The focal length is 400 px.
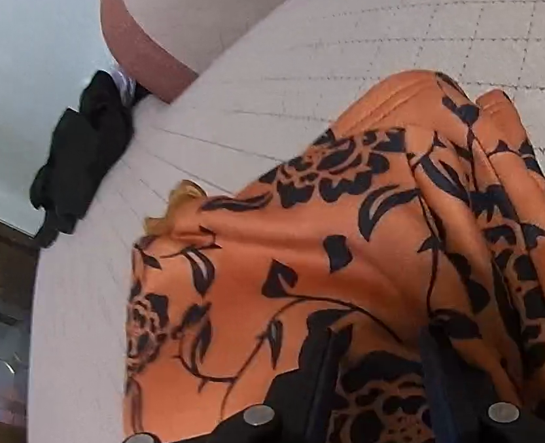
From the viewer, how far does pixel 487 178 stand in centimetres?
11.5

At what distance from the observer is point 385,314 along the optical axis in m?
0.12

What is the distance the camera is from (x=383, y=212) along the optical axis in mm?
129

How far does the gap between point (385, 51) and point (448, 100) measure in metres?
0.13

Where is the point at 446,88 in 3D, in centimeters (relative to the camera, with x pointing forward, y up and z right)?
(14.0, 5.3, 6.6)

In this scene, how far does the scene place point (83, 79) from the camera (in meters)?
0.84

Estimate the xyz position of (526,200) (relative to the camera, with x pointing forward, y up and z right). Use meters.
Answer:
(0.104, 0.007, 0.076)

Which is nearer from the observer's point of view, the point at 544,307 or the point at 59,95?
the point at 544,307

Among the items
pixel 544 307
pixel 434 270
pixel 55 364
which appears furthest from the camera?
pixel 55 364

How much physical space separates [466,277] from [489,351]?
23 mm

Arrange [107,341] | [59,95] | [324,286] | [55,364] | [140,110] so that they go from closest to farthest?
[324,286] → [107,341] → [55,364] → [140,110] → [59,95]

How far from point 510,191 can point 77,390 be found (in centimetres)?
47.0

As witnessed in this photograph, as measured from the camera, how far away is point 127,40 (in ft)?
1.69

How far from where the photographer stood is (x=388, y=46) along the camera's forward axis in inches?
9.60

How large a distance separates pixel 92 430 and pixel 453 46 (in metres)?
0.45

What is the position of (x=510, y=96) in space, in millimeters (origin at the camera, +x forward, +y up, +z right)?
(161, 62, 111)

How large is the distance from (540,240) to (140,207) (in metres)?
0.40

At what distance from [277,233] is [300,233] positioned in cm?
1.3

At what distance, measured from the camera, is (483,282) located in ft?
0.34

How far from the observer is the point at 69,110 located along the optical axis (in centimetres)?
57.4

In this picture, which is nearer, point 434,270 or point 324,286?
point 434,270

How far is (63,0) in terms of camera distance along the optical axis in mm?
679

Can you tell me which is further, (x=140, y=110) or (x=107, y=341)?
(x=140, y=110)
